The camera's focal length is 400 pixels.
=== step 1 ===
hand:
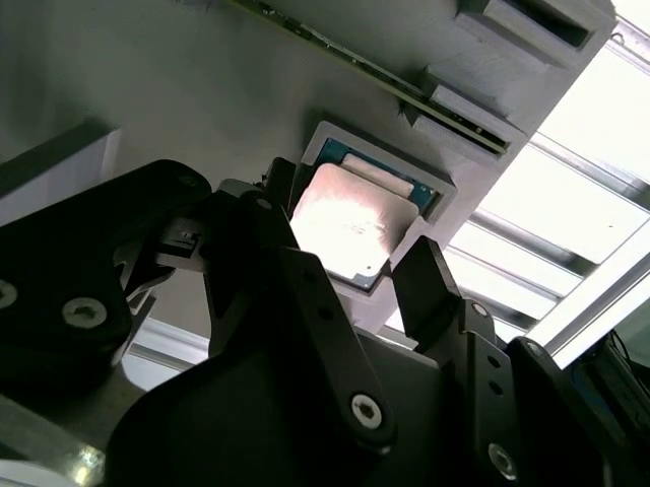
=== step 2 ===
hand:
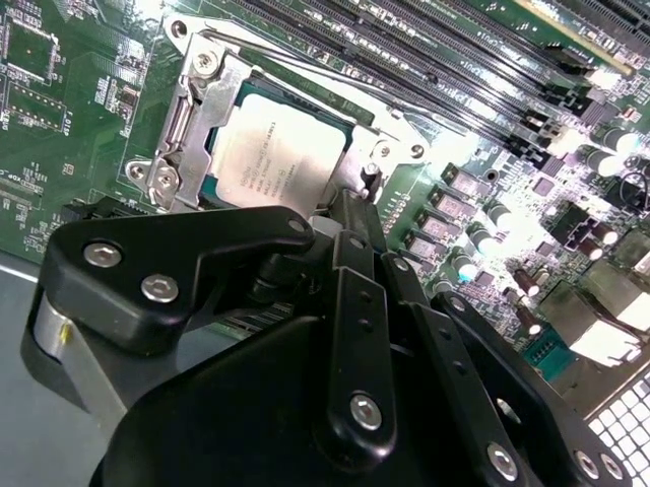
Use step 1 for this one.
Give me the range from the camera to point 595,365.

35.4 inches

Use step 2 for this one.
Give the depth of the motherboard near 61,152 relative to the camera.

6.1 inches

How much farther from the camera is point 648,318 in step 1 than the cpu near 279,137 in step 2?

37.0 inches

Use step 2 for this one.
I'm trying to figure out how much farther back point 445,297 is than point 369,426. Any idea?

2.3 inches

